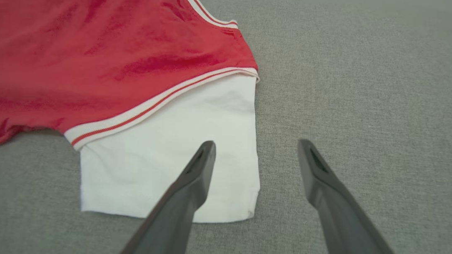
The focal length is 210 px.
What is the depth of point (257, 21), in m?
0.266
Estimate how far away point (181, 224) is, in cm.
6.9
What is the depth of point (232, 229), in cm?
13.7
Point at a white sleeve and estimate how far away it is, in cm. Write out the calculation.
Location: (169, 155)
Opposite edges: (80, 153), (256, 147)
Span in pixels = sqrt((256 - 80)^2 + (153 - 147)^2) = 176 px
True span ≈ 13.5 cm
Distance = focal length * true span / span in pixels = 210 * 13.5 / 176 = 16.1 cm
